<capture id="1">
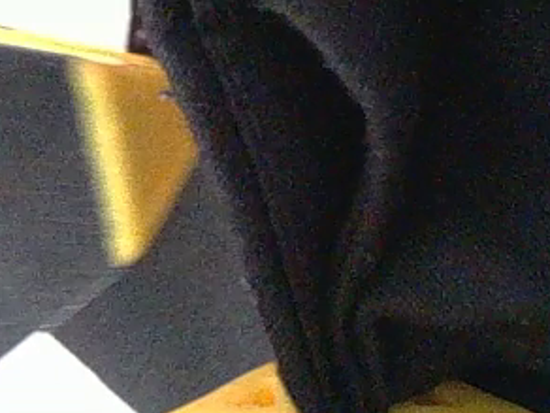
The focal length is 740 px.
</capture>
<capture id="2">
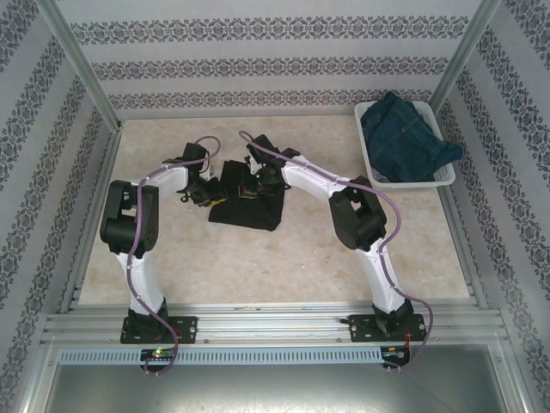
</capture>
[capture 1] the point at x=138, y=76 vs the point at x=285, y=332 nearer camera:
the point at x=285, y=332
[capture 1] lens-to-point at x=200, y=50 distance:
68 millimeters
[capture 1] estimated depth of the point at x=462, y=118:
89 millimeters
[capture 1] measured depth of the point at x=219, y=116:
69 millimeters
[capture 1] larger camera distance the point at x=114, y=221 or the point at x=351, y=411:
the point at x=114, y=221
